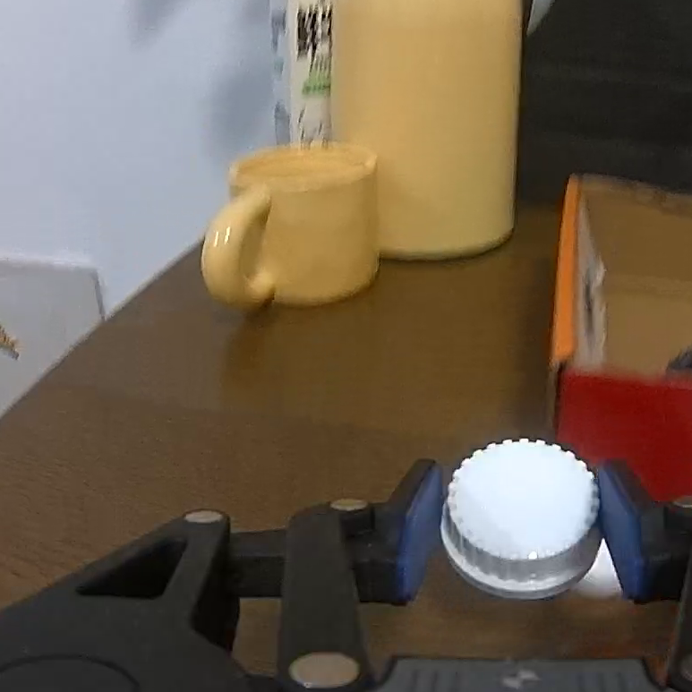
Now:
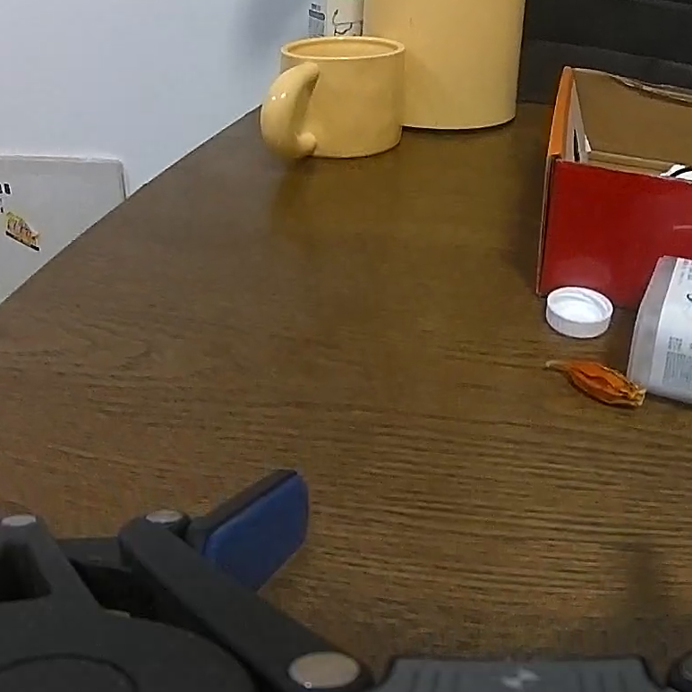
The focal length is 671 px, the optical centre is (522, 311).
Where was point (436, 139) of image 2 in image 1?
[420, 268]
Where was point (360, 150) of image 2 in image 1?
[328, 291]
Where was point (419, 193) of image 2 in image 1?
[397, 355]
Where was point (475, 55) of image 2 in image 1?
[462, 164]
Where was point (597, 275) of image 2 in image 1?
hidden
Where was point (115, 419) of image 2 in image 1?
out of view
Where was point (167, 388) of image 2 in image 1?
hidden
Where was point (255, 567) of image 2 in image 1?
on the gripper
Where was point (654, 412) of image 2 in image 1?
out of view
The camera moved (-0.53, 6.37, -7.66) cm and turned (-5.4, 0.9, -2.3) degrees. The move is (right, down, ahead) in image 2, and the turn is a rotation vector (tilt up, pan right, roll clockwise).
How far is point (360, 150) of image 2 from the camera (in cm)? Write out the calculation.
Match in image 1: (328, 291)
Lens distortion: too large to triangulate
Depth by eye ≈ 47.0 cm
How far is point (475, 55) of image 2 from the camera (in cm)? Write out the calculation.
Match in image 1: (462, 164)
Lens distortion: too large to triangulate
Depth by eye ≈ 51.5 cm
